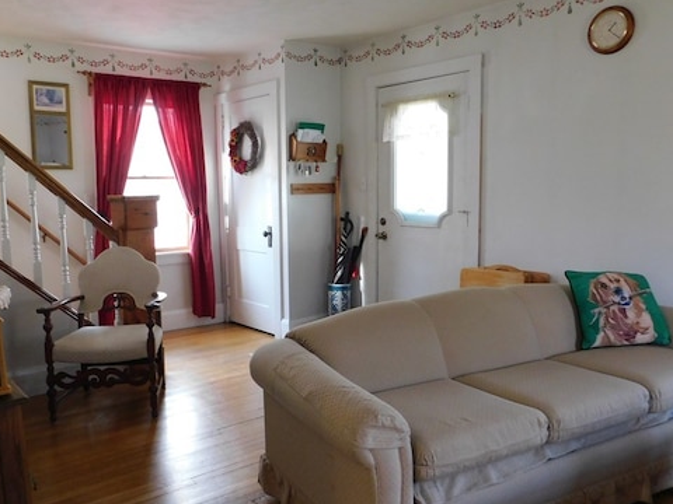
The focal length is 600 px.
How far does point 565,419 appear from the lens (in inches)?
84.2

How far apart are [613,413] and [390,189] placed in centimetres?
276

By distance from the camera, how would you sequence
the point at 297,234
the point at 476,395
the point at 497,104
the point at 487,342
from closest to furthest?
the point at 476,395 < the point at 487,342 < the point at 497,104 < the point at 297,234

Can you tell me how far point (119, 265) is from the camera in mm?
3745

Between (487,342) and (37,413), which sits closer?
(487,342)

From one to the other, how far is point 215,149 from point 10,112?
68.4 inches

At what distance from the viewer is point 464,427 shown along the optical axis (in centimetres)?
195

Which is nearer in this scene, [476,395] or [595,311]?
[476,395]

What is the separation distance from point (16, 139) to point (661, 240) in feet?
14.7

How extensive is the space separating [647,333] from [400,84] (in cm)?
256

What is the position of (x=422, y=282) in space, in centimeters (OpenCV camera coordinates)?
(65, 23, 455)

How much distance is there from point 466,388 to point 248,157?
3376mm

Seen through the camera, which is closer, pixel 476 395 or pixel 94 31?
pixel 476 395

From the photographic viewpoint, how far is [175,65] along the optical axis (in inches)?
208

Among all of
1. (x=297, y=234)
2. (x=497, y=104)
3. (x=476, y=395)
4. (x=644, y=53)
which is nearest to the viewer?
(x=476, y=395)

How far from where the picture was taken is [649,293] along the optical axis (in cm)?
302

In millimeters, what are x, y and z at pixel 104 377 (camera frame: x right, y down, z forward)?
(-1332, 720, 3393)

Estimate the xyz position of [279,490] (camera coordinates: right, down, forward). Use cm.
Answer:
(-23, 95, 238)

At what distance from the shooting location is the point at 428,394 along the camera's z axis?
7.50 feet

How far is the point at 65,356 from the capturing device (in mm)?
3306

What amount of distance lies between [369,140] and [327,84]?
61 cm

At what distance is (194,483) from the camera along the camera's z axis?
263 cm

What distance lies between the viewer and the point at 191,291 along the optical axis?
18.2 feet
